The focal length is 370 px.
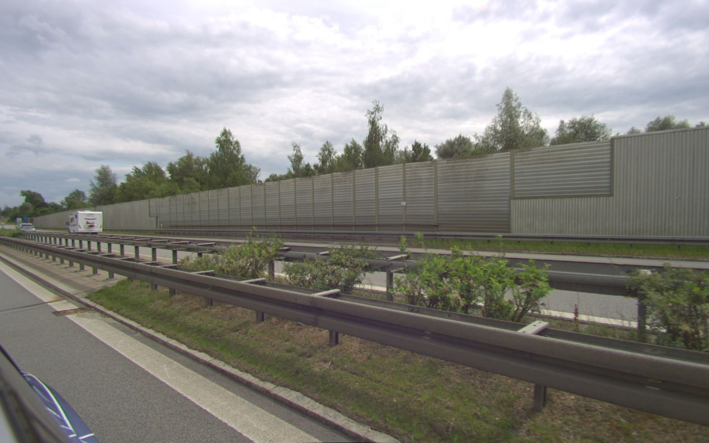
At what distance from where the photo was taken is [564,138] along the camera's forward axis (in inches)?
2324

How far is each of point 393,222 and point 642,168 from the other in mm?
11818

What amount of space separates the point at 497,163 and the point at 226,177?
1585 inches

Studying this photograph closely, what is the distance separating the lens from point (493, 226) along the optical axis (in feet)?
59.9

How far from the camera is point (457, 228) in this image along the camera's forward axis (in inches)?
765

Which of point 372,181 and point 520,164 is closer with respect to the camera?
point 520,164

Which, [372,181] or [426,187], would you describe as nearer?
[426,187]

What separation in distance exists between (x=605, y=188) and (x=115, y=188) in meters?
84.8

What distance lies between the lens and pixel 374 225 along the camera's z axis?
2295 centimetres

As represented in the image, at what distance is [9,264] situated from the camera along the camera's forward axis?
46.4 feet

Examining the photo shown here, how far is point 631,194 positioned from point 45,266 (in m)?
22.0

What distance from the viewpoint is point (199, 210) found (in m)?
38.8

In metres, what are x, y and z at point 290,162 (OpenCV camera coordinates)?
(-9.86, -9.44, 62.52)

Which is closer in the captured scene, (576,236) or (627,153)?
(627,153)

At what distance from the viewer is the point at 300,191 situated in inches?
1091

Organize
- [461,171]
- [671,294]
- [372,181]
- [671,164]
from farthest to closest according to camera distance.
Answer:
[372,181]
[461,171]
[671,164]
[671,294]

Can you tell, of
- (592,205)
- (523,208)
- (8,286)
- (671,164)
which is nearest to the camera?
(8,286)

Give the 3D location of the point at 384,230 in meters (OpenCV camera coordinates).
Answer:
(2.14, 0.60, 22.47)

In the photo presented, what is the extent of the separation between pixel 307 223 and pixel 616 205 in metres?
18.6

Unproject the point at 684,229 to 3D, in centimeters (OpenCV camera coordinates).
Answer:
(1255, 33, 1377)

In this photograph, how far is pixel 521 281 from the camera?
11.1 feet

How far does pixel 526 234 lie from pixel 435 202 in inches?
194

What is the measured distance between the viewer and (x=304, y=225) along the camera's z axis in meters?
27.5
